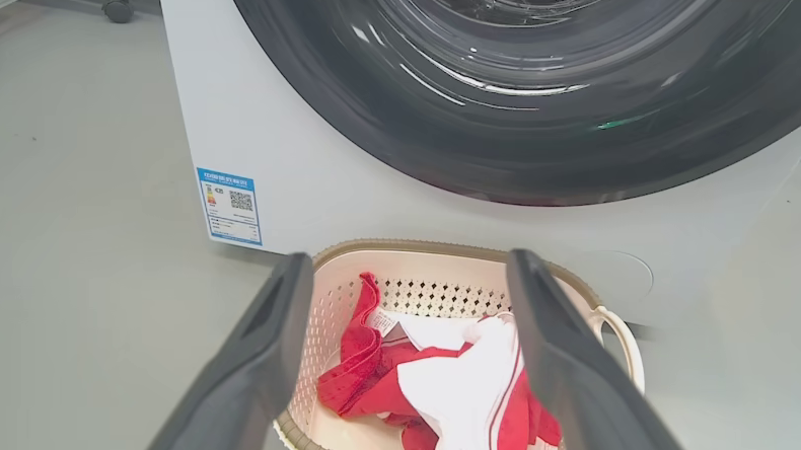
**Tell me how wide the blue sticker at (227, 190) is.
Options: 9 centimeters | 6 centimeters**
6 centimeters

